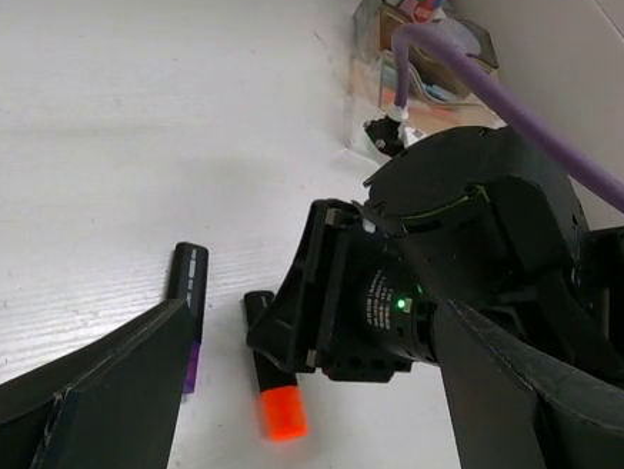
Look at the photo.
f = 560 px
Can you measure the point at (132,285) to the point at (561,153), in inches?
approx. 11 inches
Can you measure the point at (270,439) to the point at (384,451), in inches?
approx. 4 inches
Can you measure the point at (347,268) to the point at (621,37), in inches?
approx. 23 inches
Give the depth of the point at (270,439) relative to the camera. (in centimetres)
approx. 36 centimetres
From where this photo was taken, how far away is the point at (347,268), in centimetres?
approx. 30 centimetres
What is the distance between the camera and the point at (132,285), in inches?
approx. 15 inches
